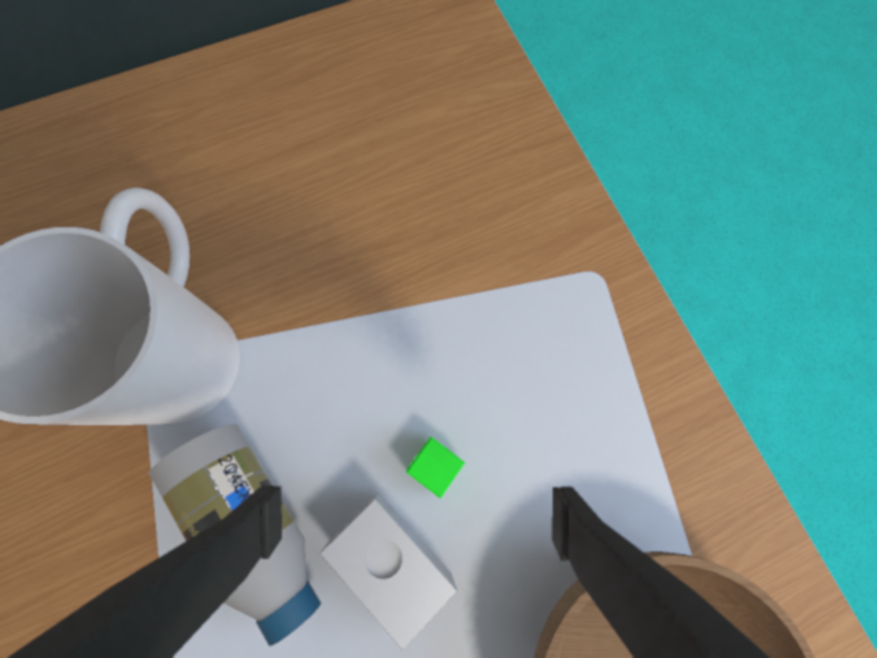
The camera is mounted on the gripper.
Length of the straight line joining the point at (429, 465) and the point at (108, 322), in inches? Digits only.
8.0
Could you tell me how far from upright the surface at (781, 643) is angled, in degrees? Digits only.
9
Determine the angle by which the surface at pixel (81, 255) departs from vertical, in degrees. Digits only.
1
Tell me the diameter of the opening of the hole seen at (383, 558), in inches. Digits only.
0.8
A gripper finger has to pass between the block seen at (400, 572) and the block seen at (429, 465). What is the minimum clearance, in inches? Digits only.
0.8
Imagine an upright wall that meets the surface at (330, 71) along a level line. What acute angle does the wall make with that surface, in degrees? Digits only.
90
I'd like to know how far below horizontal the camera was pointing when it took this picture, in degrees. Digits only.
76
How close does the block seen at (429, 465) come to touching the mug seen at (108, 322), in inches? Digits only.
4.7
